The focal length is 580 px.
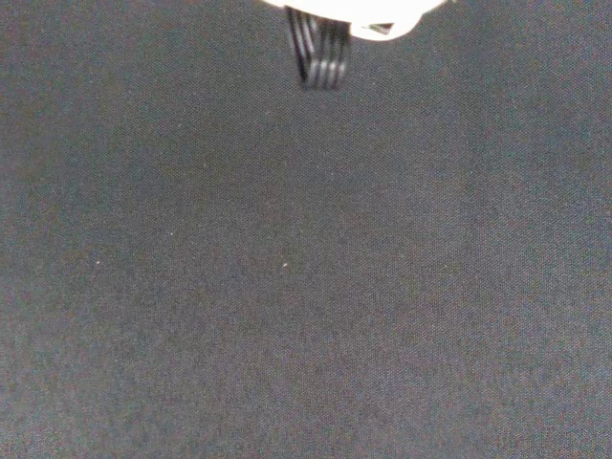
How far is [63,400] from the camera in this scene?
22.8 cm

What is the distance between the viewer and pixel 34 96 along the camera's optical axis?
8.90 inches

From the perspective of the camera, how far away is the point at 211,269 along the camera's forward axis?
0.738ft

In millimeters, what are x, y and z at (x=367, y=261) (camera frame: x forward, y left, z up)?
(222, -22, -12)

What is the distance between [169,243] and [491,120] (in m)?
0.13

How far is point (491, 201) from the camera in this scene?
8.66 inches

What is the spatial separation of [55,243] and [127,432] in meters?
0.08

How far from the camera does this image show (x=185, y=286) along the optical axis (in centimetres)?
22.6

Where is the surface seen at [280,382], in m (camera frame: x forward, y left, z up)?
(0.224, 0.011, -0.059)

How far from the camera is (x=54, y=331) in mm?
228

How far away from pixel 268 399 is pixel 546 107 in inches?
5.96

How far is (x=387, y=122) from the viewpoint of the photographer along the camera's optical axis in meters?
0.22

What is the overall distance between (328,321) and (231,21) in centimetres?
12.0

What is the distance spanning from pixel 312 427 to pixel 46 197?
0.444 ft

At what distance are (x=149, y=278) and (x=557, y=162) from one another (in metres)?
0.16

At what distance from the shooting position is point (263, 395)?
0.737 ft

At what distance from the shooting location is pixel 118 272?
8.93 inches

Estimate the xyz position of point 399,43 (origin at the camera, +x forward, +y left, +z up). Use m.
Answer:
(0.221, -0.034, 0.070)
